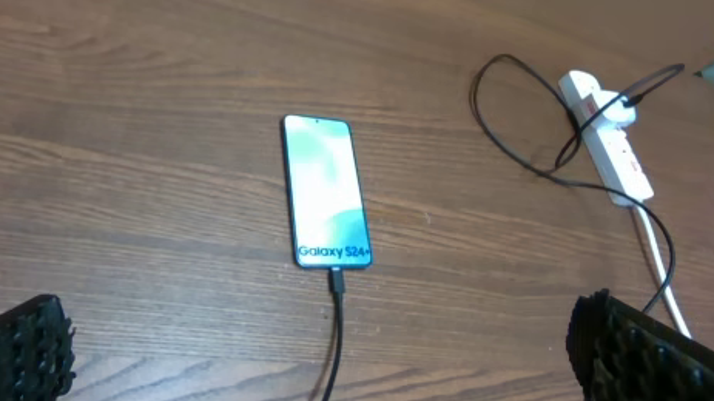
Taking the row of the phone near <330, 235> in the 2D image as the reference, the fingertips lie below it.
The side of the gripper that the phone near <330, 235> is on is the right.
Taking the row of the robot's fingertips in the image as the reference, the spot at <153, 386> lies below it.
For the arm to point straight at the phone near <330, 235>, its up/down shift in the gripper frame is 0.203 metres down.
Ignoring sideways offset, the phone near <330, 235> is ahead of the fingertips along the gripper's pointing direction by 0.305 metres.
